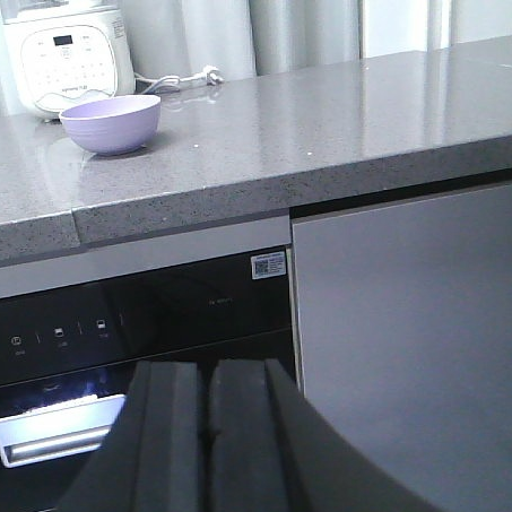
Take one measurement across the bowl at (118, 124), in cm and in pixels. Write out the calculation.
Physical size ≈ 11.8 cm
Opposite edges: (67, 133), (159, 118)
Apparent size = √((159 - 67)² + (133 - 118)²) = 93 px
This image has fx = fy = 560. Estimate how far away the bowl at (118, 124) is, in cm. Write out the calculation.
Depth = focal length · physical size / apparent size = 560 · 11.8 / 93 = 71.1 cm
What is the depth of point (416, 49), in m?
1.19
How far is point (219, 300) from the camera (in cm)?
64.9
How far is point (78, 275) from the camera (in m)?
0.61
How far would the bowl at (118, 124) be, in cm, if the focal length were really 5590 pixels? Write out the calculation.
Depth = focal length · physical size / apparent size = 5590 · 11.8 / 93 = 709.3 cm
